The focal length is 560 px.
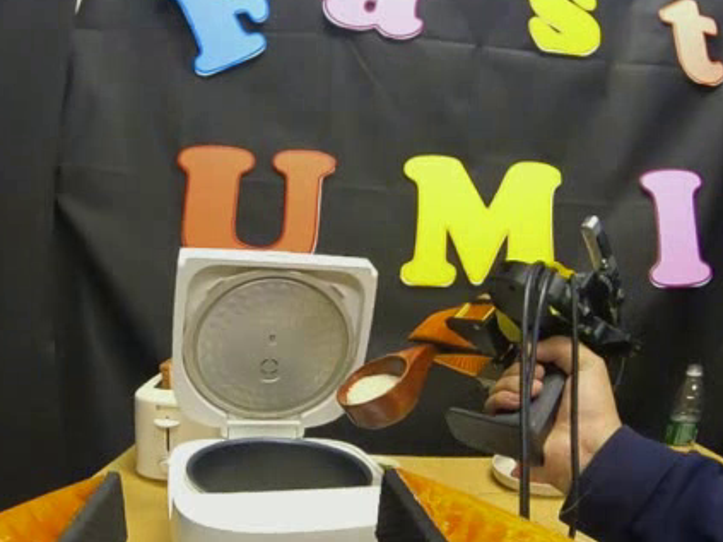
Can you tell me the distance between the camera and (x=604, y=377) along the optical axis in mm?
350

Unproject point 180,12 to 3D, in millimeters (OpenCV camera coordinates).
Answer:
(-378, -641, 1016)

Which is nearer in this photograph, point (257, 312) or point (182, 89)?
point (257, 312)

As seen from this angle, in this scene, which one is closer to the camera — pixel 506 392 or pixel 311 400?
pixel 506 392

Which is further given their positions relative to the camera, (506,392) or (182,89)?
(182,89)

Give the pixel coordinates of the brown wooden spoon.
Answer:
(383, 388)

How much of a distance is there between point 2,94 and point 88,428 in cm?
78.0

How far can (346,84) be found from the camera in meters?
1.072

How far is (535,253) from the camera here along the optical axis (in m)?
1.085

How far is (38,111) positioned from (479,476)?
1.113 metres

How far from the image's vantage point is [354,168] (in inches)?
42.44

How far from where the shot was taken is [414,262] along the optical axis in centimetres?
108.2

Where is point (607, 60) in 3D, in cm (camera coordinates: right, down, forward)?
(59.0, -53.1, 108.5)

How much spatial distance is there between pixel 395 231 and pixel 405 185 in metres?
0.109

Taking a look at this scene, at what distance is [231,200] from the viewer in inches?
41.12

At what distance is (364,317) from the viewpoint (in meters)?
0.626

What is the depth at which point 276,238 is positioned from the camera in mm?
1058

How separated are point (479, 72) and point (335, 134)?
1.156ft
